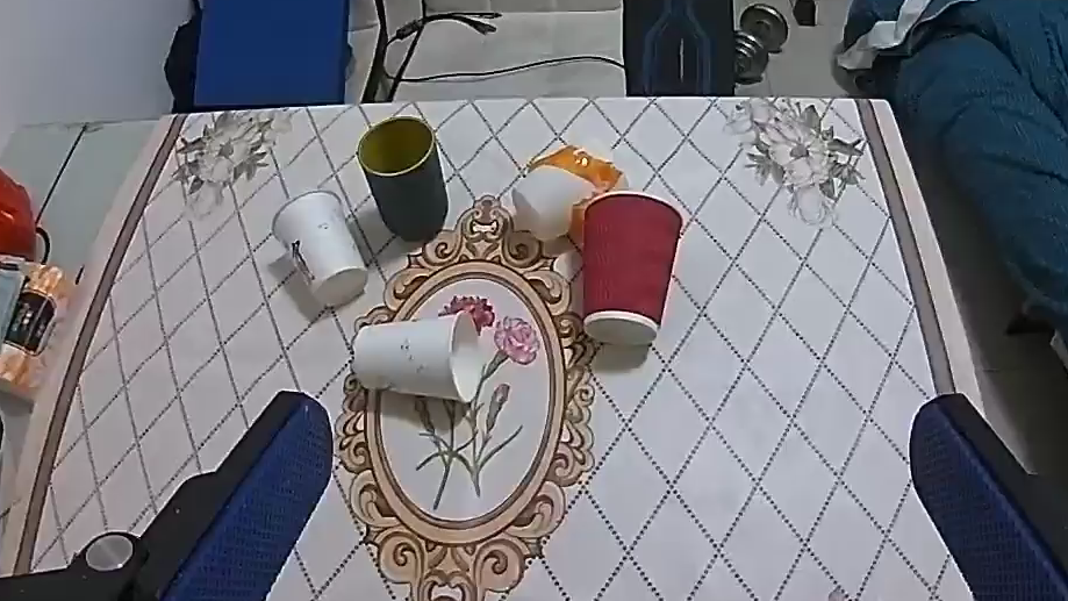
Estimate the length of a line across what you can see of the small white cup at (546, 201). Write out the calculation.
Actual size ≈ 6.6 cm
Edge pixels: (527, 230), (568, 170)
Apparent size = √((568 - 527)² + (230 - 170)²) = 73 px
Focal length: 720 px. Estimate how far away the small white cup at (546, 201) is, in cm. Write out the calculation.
Distance = focal length × actual size / apparent size = 720 × 6.6 / 73 = 65.1 cm
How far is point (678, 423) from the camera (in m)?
0.551
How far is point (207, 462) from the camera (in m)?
0.505
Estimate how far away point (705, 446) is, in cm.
53.8
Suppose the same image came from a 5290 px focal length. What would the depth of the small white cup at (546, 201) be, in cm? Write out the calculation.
Distance = focal length × actual size / apparent size = 5290 × 6.6 / 73 = 478.3 cm
